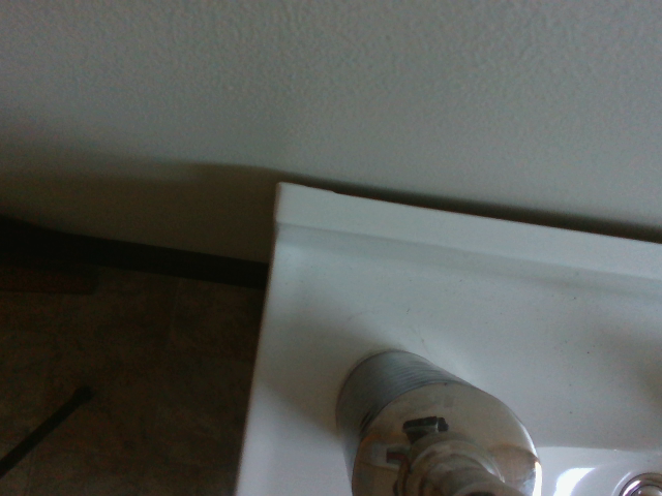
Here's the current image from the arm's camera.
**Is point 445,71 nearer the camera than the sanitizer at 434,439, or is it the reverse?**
Point 445,71.

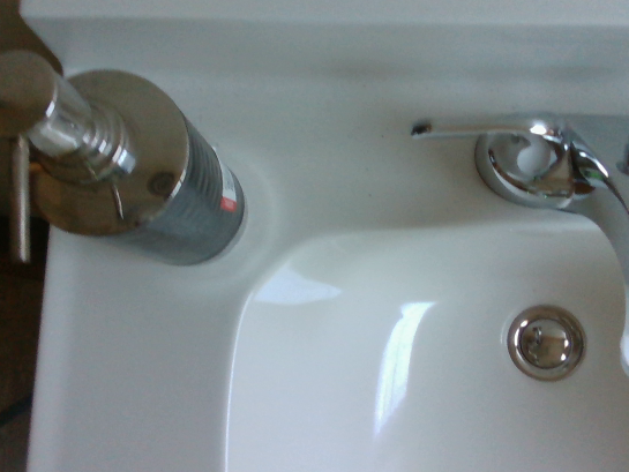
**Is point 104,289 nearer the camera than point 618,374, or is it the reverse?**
Point 104,289.

